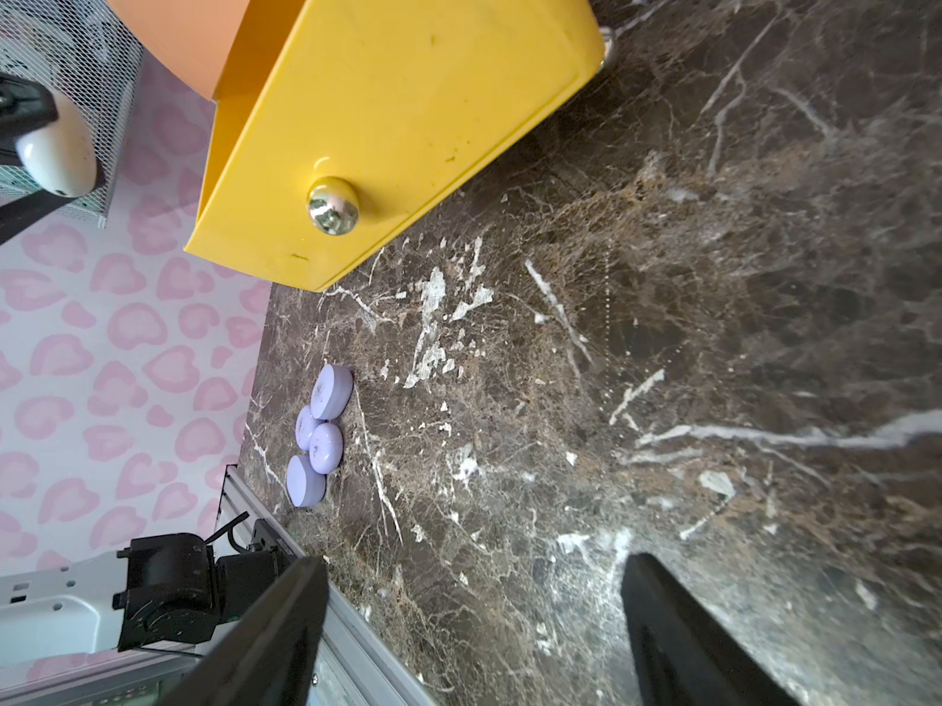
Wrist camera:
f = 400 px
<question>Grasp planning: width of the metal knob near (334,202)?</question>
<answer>About 0.021 meters.</answer>
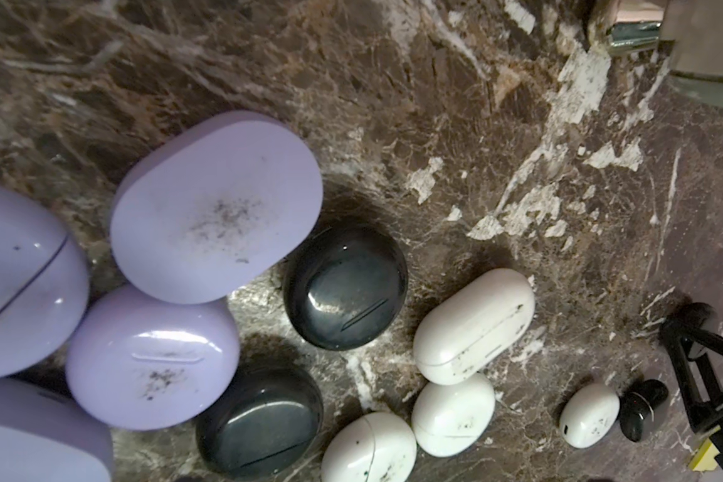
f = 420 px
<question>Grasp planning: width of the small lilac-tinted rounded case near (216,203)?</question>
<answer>About 0.057 meters.</answer>
